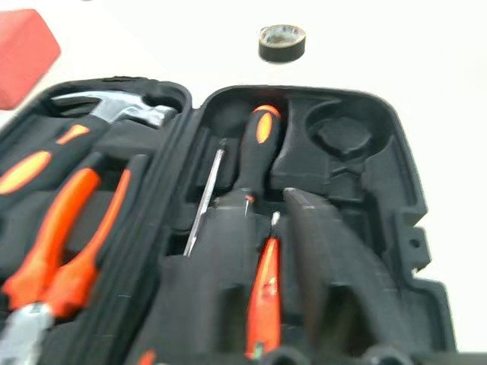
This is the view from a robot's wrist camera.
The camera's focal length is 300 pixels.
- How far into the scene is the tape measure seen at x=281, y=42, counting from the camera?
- 12.4 in
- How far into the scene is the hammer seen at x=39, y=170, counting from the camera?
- 7.7 in
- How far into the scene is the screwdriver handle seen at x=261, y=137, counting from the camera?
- 8.1 in
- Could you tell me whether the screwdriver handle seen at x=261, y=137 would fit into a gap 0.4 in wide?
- no
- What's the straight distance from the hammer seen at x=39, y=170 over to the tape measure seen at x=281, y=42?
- 10.0 in
